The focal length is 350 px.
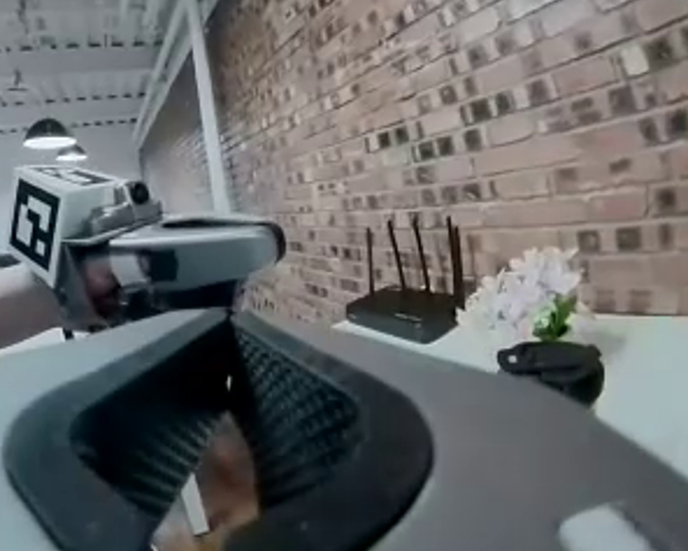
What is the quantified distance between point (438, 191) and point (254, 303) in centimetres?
156.4

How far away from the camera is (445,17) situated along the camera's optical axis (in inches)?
28.31

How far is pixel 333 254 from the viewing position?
1409mm

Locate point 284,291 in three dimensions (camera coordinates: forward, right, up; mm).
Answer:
(1846, -296, -89)

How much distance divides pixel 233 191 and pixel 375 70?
1397 mm

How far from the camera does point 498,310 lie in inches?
21.58

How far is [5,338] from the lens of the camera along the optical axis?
201 millimetres

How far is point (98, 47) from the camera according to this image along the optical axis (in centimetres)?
235.6

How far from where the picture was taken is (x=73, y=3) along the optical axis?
62.05 inches

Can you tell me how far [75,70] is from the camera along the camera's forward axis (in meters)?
2.31

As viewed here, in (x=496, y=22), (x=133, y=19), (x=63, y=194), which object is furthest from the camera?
(x=133, y=19)

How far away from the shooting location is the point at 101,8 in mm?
1739

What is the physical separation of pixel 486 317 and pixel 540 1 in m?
0.60

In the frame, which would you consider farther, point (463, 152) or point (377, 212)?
point (377, 212)

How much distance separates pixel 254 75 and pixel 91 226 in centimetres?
164.1

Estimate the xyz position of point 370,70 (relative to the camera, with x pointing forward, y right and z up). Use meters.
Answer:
(0.960, 0.112, 0.599)

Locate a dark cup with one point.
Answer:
(554, 366)
